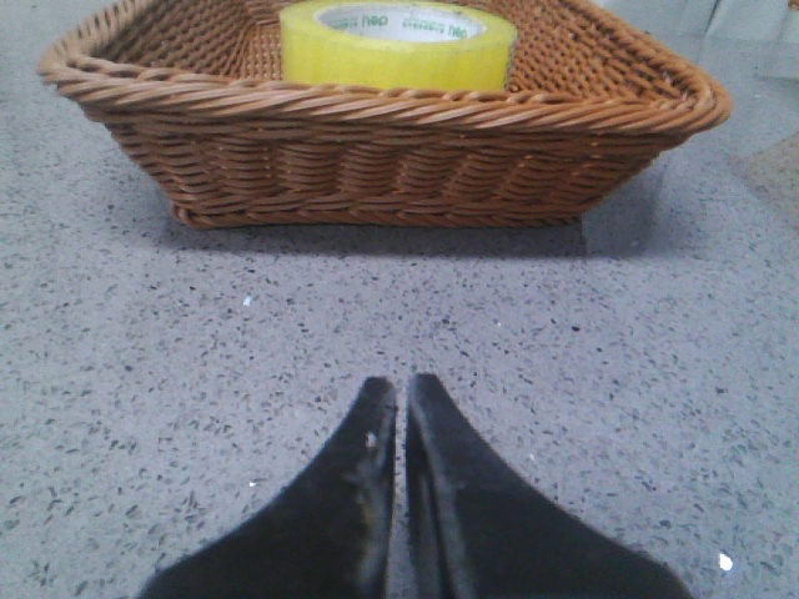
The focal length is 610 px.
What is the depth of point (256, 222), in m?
0.248
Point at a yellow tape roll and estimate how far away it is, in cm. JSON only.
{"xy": [396, 45], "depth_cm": 25.1}
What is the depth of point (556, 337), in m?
0.209
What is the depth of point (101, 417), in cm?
16.8
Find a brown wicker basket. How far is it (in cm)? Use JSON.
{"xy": [376, 142], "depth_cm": 20.8}
